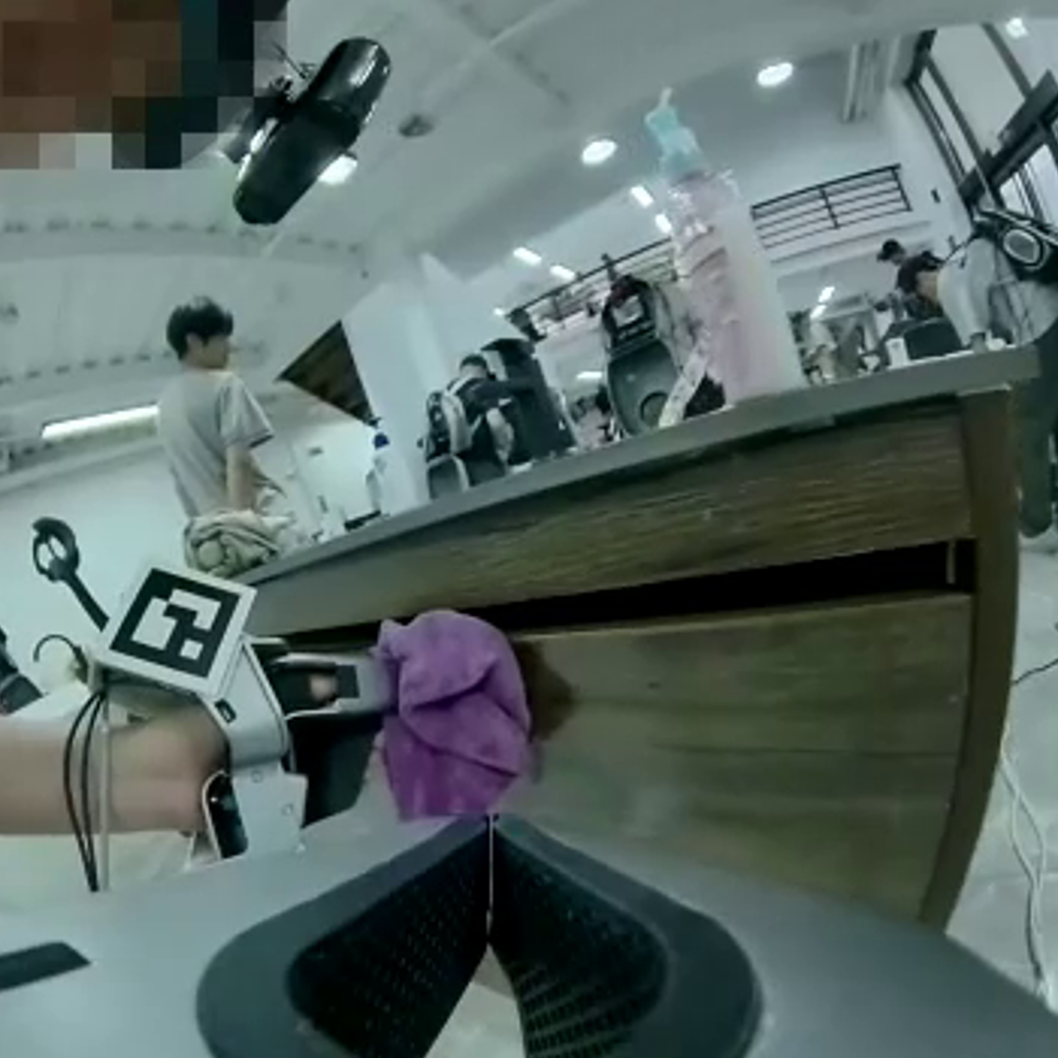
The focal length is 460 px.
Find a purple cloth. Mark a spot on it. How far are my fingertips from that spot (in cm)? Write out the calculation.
Where the fingertips would meet: at (464, 813), depth: about 10.7 cm
Purple cloth: at (457, 733), depth: about 26.1 cm
Forward = object depth - fingertip depth = 26.1 - 10.7 = 15.4 cm
Right of the fingertips: about -1.3 cm
Down from the fingertips: about 2.6 cm
Straight-line distance = sqrt(forward^2 + right^2 + down^2) = sqrt(15.4^2 + (-1.3)^2 + 2.6^2) = 15.7 cm
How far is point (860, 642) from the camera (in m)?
0.163
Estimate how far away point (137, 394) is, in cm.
327.4
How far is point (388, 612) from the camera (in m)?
0.312
